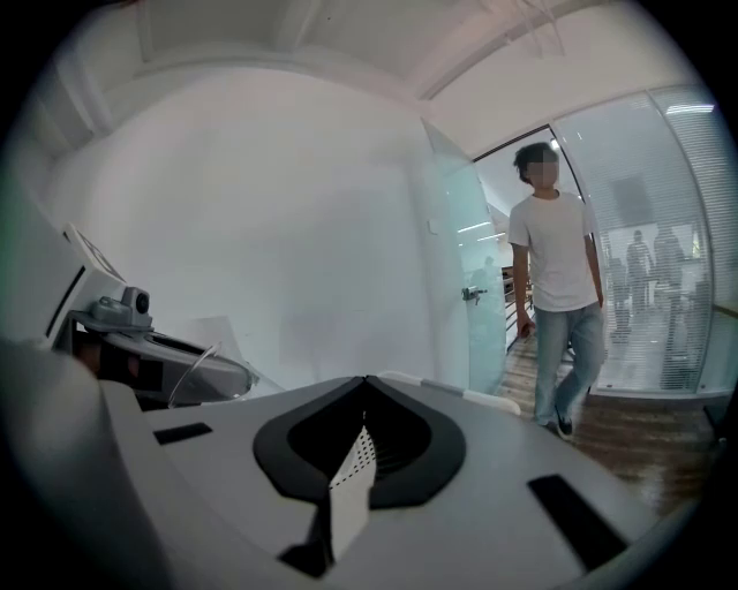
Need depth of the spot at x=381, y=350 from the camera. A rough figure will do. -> 30 inches.
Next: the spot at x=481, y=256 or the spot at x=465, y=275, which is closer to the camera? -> The spot at x=465, y=275.
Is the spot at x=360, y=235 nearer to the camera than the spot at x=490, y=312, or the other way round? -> The spot at x=360, y=235.
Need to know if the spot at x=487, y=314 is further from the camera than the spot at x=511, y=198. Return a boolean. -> False
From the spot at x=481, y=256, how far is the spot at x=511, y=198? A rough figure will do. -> 60 inches.
